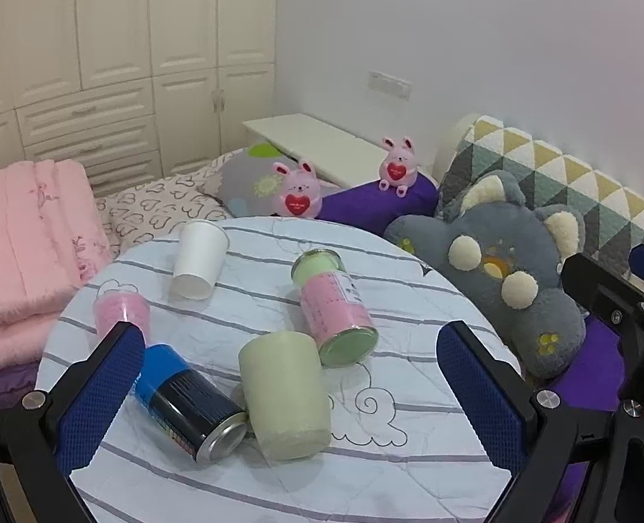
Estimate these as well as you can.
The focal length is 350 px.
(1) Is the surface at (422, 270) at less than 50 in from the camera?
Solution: Yes
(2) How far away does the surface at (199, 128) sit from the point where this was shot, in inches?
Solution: ~75.2 in
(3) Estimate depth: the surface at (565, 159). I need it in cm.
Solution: ~83.4 cm
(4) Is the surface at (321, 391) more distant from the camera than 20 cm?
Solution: Yes
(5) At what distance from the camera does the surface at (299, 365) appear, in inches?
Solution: ~11.8 in
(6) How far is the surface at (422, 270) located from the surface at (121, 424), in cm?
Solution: ~44.3 cm
